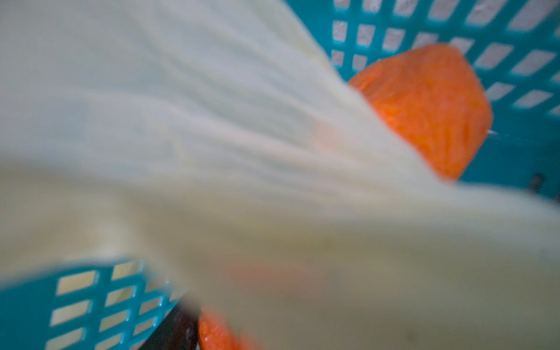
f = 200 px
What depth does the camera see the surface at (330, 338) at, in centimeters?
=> 7.2 cm
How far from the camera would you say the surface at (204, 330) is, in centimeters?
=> 8.6 cm
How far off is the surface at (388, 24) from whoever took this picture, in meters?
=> 0.086 m
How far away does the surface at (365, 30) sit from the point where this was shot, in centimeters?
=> 9.0 cm
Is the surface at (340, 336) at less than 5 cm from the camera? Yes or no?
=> no
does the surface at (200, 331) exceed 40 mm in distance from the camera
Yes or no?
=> yes
